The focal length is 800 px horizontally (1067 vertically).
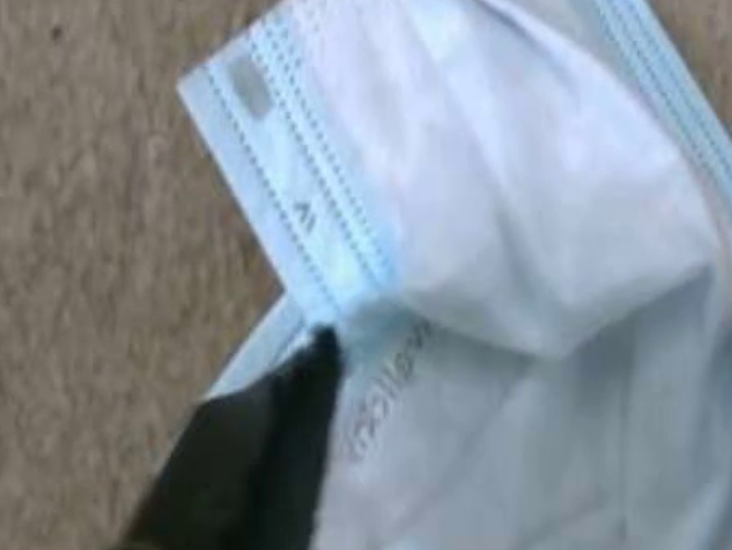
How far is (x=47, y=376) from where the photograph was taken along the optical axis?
15.1cm

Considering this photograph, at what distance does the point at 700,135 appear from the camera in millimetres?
144

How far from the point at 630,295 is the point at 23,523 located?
0.108m

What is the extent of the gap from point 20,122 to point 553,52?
0.099m

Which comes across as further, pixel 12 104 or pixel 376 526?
pixel 12 104

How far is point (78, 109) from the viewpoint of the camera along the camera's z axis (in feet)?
0.530

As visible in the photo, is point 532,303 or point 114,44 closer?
point 532,303

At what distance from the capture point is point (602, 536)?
0.398 feet

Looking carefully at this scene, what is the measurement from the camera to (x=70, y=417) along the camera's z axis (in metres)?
0.149

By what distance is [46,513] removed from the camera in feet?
0.478

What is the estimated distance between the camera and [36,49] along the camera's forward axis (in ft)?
0.539

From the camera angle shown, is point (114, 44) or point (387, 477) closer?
point (387, 477)

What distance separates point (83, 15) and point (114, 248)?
0.116 ft

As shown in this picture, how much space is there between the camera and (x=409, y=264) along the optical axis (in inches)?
5.03

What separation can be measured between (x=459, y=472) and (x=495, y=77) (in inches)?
1.91

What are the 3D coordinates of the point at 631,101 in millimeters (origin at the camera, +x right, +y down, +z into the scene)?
(44, -21, 128)

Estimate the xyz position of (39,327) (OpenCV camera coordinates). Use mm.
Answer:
(-58, 8, 153)

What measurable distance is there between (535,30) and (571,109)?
12 millimetres

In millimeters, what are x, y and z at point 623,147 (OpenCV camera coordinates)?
(42, -16, 127)

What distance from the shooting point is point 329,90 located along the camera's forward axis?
0.137m

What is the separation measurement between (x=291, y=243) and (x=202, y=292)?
0.083 feet
